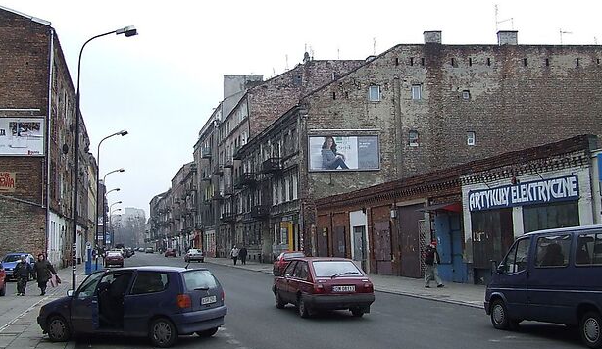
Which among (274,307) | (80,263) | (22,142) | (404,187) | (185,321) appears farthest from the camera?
(80,263)

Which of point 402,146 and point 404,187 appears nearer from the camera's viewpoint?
point 404,187

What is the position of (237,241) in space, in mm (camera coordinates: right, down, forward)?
(-6701, 7117, 70754)

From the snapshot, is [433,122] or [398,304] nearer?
[398,304]

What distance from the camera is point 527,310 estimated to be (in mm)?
12557

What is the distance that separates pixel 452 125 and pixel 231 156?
35.1 meters

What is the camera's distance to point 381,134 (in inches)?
1750

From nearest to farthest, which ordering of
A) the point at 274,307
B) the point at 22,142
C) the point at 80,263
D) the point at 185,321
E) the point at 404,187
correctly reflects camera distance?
the point at 185,321 → the point at 274,307 → the point at 404,187 → the point at 22,142 → the point at 80,263

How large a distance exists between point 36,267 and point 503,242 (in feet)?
56.3

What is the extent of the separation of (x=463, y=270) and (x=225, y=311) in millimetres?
15719

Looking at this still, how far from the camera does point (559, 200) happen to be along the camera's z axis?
20685 mm

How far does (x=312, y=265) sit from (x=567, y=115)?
33339 millimetres

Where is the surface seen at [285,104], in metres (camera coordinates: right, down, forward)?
(-1.36, -6.26, 59.67)

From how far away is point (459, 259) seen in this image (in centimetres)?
2736

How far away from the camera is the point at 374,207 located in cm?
3505

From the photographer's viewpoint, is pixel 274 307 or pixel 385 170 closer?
pixel 274 307

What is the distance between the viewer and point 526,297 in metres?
12.6

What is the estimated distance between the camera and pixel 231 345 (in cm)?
1201

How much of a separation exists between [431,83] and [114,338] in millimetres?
35207

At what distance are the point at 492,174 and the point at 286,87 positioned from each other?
36.6 metres

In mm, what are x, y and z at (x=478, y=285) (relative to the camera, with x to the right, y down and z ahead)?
(6678, 4176, 25106)

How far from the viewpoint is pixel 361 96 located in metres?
44.6

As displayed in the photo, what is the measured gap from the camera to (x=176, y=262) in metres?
68.2
